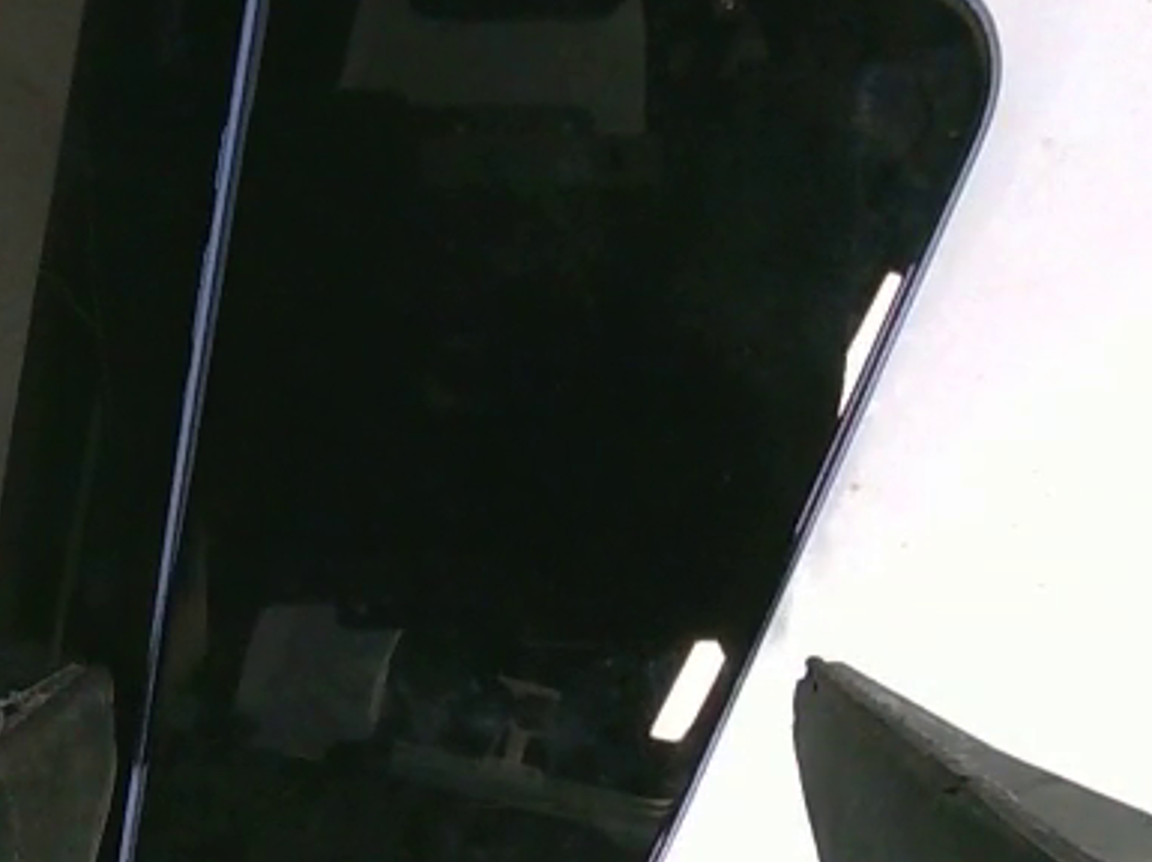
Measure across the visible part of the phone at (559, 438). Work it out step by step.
True size ≈ 7.3 cm
Edge pixels: (192, 375), (814, 483)
Size in pixels = √((814 - 192)² + (483 - 375)²) = 631 px
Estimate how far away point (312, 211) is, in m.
0.12
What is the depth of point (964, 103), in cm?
11.8
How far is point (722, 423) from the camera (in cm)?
13.4
